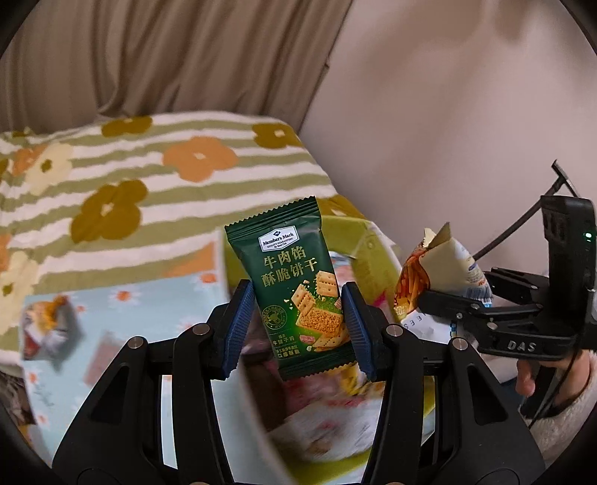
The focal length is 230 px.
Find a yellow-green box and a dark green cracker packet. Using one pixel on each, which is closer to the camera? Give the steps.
Yellow-green box: at (343, 228), depth ≈ 35.7 cm
Dark green cracker packet: at (295, 276), depth ≈ 11.8 cm
Compare the depths: 11.8 < 35.7
Answer: dark green cracker packet
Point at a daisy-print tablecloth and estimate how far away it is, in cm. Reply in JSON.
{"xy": [149, 306], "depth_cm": 28.4}
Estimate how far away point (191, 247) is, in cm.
56.2
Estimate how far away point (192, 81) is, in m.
0.918
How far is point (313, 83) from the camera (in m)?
1.113
